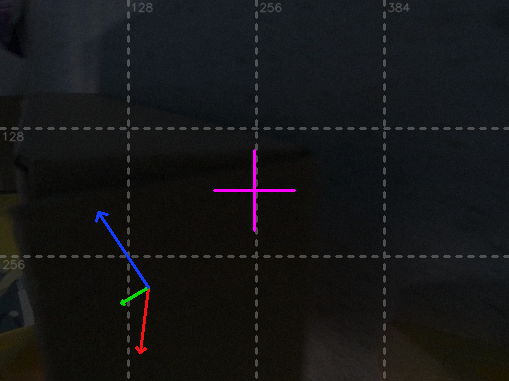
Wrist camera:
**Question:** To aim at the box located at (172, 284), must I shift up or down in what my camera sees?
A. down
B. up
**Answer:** B

